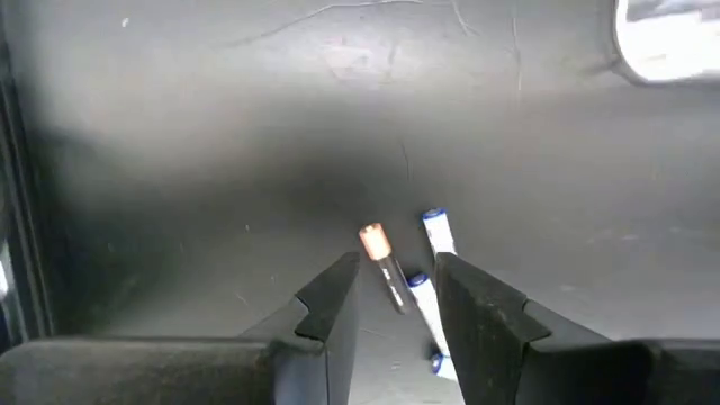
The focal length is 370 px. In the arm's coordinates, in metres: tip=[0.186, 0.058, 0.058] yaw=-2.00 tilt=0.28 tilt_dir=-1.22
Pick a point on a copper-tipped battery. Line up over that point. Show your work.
Copper-tipped battery: at (374, 237)
Going straight down, the gripper lands at: (363, 233)
Error right in the picture ≈ 0.004 m
Error up in the picture ≈ -0.001 m
Picture right, in the arm's axes = (cos(yaw), sin(yaw)) = (cos(-2.00), sin(-2.00)) = (-0.416, -0.909)
Picture up, in the arm's axes = (-sin(yaw), cos(yaw)) = (0.909, -0.416)
Move = error right × picture right + error up × picture up = 0.004 × (-0.416, -0.909) + (-0.001) × (0.909, -0.416) = (-0.003, -0.003) m
Target = tip + move = (0.186, 0.058) + (-0.003, -0.003) = (0.183, 0.055) m
Length of the move = √((-0.003)² + (-0.003)²) = 0.004 m
Lined up already (within 0.02 m)? 0.004 < 0.02, so yes
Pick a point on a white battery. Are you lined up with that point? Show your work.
White battery: at (419, 282)
Going straight down, the gripper lands at: (363, 233)
Error right in the picture ≈ 0.027 m
Error up in the picture ≈ -0.025 m
Picture right, in the arm's axes = (cos(yaw), sin(yaw)) = (cos(-2.00), sin(-2.00)) = (-0.416, -0.909)
Picture up, in the arm's axes = (-sin(yaw), cos(yaw)) = (0.909, -0.416)
Move = error right × picture right + error up × picture up = 0.027 × (-0.416, -0.909) + (-0.025) × (0.909, -0.416) = (-0.034, -0.014) m
Target = tip + move = (0.186, 0.058) + (-0.034, -0.014) = (0.152, 0.044) m
Length of the move = √((-0.034)² + (-0.014)²) = 0.037 m
Lined up (within 0.02 m)? 0.037 ≥ 0.02, so no
